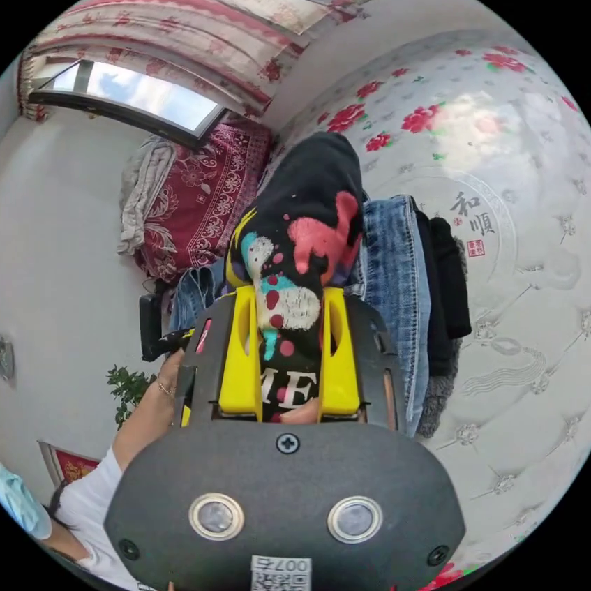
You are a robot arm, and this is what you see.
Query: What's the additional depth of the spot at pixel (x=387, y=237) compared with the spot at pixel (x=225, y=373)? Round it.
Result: 0.12 m.
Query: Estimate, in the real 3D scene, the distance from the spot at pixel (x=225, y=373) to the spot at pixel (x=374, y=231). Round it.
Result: 0.19 m.
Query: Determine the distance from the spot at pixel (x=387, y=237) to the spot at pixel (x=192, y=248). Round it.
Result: 0.90 m.
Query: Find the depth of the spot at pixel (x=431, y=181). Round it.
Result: 0.35 m.
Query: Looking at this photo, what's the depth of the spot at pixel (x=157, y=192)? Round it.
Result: 0.76 m.
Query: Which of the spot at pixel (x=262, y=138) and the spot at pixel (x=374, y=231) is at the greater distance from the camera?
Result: The spot at pixel (x=262, y=138).
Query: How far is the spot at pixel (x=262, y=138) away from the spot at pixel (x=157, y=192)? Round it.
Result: 0.76 m.
